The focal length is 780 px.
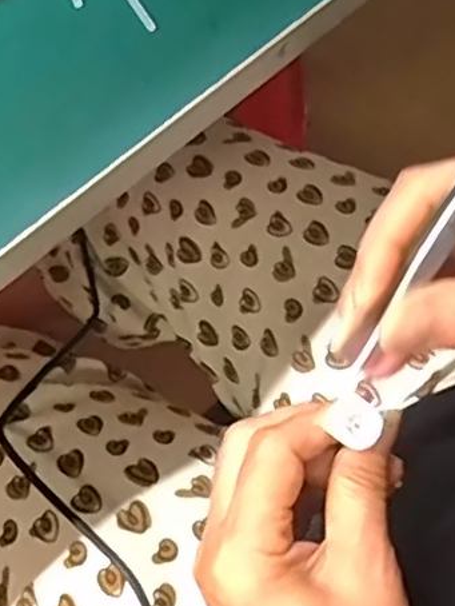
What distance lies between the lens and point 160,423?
50.6 centimetres

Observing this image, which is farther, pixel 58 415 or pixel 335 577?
pixel 58 415

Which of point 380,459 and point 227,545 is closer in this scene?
point 227,545

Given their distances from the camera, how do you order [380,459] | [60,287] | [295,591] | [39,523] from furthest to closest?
[60,287]
[39,523]
[380,459]
[295,591]

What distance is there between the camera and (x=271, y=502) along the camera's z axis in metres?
0.259

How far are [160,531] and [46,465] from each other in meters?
0.081

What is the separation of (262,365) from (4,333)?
0.765ft

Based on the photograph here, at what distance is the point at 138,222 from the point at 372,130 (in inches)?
23.70

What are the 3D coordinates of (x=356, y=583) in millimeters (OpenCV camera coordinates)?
(42, 90, 254)

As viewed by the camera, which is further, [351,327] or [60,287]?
[60,287]

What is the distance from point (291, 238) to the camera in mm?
499

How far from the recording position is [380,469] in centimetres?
28.0

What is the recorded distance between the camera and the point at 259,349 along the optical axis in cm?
50.4

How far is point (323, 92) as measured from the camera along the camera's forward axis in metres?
1.052

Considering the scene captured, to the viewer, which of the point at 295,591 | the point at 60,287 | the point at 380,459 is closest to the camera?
the point at 295,591

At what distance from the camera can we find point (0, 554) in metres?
0.456

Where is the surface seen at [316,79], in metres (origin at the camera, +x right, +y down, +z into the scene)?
(0.122, -0.305, 1.043)

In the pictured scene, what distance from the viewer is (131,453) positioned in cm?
48.1

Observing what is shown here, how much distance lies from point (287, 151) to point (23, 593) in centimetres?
32.1

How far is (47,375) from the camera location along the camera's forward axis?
0.538 m

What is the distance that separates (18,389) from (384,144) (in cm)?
71.8

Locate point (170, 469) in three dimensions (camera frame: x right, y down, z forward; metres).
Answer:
(-0.034, 0.099, 0.474)

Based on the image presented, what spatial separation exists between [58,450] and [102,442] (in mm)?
27
